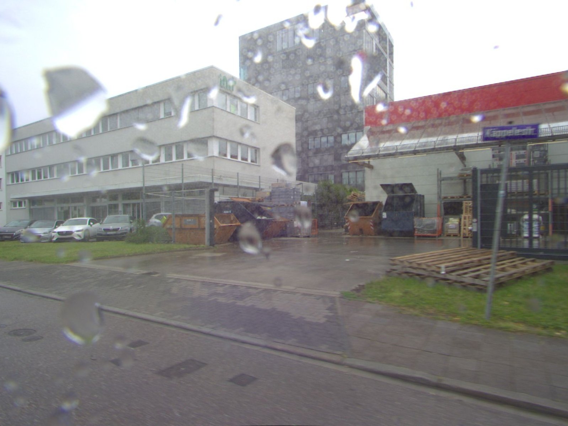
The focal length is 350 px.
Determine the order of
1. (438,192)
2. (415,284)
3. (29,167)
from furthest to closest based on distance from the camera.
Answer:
(29,167) > (438,192) > (415,284)

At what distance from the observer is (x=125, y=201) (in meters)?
32.5

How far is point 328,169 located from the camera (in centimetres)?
6524

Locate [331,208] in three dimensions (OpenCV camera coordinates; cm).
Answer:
(493, -48, 3613)

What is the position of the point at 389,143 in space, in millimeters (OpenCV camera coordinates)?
(7435, -4687, 24804)

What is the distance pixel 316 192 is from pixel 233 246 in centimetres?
1891

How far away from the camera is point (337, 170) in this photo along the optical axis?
6442cm

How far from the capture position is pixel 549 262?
895 cm

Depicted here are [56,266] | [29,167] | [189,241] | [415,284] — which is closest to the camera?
[415,284]

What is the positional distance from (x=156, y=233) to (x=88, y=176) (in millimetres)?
19956

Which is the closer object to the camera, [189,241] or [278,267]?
[278,267]

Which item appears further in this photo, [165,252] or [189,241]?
[189,241]

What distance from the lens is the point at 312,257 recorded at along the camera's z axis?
1132 cm

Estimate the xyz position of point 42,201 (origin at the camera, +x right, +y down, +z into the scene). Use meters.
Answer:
(-30.23, -1.39, 43.28)

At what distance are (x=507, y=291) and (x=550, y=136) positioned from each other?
13.8 metres

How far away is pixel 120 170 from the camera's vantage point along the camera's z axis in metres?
32.7

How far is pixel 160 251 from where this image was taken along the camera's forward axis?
13.4 metres

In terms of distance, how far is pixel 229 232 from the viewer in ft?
57.0

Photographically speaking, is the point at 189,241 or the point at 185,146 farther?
the point at 185,146

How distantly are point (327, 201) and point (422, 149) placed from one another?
16510mm

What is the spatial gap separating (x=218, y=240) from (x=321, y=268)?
28.9ft

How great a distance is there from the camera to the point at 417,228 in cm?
1959

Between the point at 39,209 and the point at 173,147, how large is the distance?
78.6 ft
